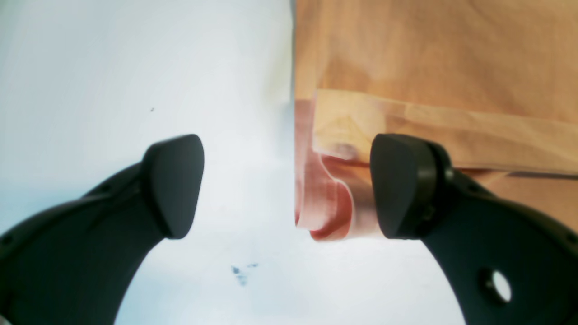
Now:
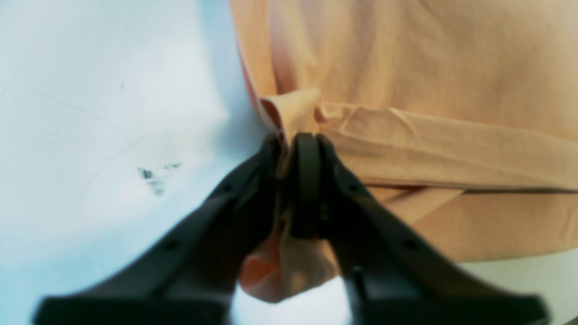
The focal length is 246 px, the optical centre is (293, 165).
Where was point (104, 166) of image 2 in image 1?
[213, 264]
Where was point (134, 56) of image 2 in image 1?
[230, 198]
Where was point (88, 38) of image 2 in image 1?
[205, 188]
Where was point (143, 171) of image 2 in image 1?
[234, 268]
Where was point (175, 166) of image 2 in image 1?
[253, 266]
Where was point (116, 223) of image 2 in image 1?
[218, 299]
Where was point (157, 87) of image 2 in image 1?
[243, 217]
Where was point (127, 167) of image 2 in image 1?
[225, 265]
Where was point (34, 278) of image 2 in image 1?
out of view
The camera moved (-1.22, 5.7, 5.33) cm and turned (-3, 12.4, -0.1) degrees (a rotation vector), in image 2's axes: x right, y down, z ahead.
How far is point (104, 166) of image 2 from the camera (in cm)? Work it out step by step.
In image 1: (213, 264)
Lens distortion: small
Without the rotation = (213, 264) rotated by (3, -12.4, 0.1) degrees = (151, 258)
Shift in y = 258 − 166 = 92 px
Pixels from centre = 258 − 165 = 93 px
Depth = (focal length × move down − pixels from centre × move ahead) ÷ shift = (246 × 5.7 − 93 × 5.33) ÷ 92 = (1402.2 − 495.69) ÷ 92 = 906.51 ÷ 92 = 9.9 cm
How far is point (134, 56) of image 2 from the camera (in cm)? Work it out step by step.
In image 1: (230, 198)
Lens distortion: small
Without the rotation = (230, 198) rotated by (3, -12.4, 0.1) degrees = (169, 187)
Shift in y = 187 − 56 = 131 px
Pixels from centre = 187 − 165 = 22 px
Depth = (focal length × move down − pixels from centre × move ahead) ÷ shift = (246 × 5.7 − 22 × 5.33) ÷ 131 = (1402.2 − 117.26) ÷ 131 = 1284.94 ÷ 131 = 9.8 cm
